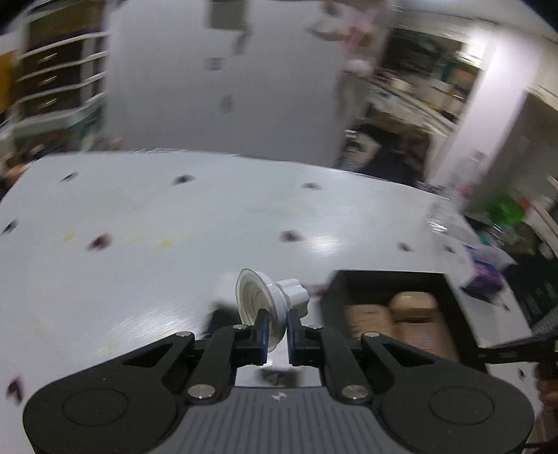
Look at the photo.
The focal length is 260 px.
what depth is the white suction cup at (265, 300) at
I need it in inches. Leave out the unit.

5.6

what depth is the black box at (335, 279) at
I need it in inches. Leave out the unit.

10.9

what depth is the spot at (229, 181) at
I need it in inches. Leave out the unit.

18.3

what depth is the spot at (384, 107) at
I need it in inches. Leave out the unit.

89.9

what depth is the spot at (398, 109) at
I need it in inches. Leave out the unit.

82.3

what depth is the spot at (401, 64) at
I need it in inches. Leave out the unit.

93.9

Which has the larger depth value, the spot at (169, 211) or the spot at (85, 248)?

spot at (169, 211)

Please report the distance between the lens and the spot at (261, 132). I need it in inches. Leave out the unit.

41.5

